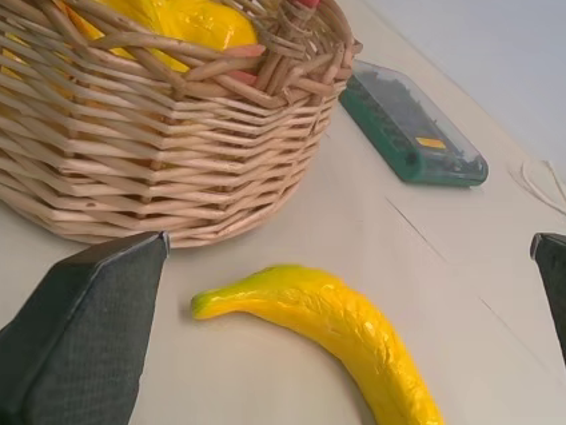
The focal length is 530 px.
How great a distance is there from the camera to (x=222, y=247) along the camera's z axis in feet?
0.924

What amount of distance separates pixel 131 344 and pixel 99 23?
0.130m

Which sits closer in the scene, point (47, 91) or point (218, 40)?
point (47, 91)

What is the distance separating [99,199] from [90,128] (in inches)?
1.41

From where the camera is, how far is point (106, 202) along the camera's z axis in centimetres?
22.2

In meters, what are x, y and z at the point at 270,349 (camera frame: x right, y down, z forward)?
(-0.006, 0.064, 0.245)

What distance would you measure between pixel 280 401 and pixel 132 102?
5.38 inches

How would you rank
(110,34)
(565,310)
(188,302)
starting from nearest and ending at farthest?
(565,310) < (110,34) < (188,302)

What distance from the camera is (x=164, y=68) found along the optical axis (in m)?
0.184

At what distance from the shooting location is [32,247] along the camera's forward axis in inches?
8.93

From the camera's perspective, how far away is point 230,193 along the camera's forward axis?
239 mm

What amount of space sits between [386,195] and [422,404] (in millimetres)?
218

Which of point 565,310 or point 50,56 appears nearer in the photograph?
point 565,310

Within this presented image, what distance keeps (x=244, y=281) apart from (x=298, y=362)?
0.152 ft

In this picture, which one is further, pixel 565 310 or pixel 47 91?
pixel 47 91

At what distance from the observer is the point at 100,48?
0.178 m

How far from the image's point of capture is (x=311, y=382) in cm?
24.2

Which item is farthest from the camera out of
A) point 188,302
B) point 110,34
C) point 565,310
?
point 188,302

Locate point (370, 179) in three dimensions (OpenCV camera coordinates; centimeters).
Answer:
(7.1, -2.6, 42.5)

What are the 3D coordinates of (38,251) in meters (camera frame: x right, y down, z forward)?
(-0.103, 0.017, 0.226)

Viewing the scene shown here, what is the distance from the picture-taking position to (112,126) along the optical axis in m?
0.198

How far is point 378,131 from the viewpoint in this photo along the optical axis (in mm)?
468
